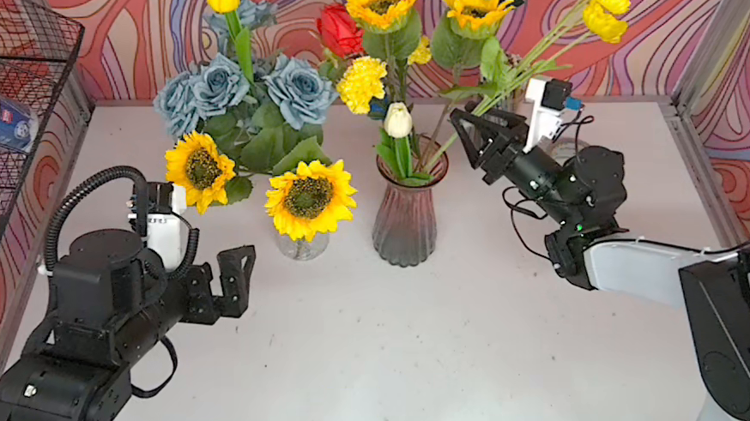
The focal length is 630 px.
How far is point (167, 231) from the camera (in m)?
0.608
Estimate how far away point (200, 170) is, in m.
0.723
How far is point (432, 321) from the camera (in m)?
0.934
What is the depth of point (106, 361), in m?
0.504
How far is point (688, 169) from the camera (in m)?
1.134
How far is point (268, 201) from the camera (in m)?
0.645
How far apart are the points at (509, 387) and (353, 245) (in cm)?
31.4
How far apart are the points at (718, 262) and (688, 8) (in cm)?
71.8
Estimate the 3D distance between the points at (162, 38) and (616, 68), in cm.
86.2
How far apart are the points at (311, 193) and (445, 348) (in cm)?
39.4
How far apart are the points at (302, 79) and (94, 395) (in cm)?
41.3
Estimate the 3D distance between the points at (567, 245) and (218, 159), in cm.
41.3
